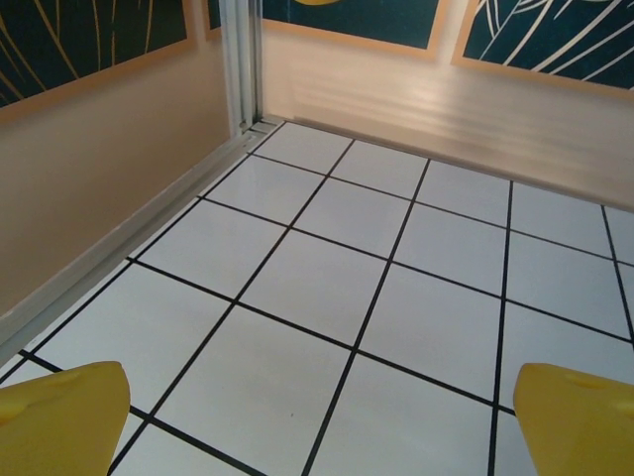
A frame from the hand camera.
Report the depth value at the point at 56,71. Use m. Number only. 0.318
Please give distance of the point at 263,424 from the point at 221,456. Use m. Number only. 0.029
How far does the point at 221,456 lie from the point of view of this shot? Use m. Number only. 0.226
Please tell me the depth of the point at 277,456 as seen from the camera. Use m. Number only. 0.228
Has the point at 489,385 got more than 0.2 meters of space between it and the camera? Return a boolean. true
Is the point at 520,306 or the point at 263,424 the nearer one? point at 263,424
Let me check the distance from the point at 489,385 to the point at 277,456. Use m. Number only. 0.152
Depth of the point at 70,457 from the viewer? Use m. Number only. 0.074
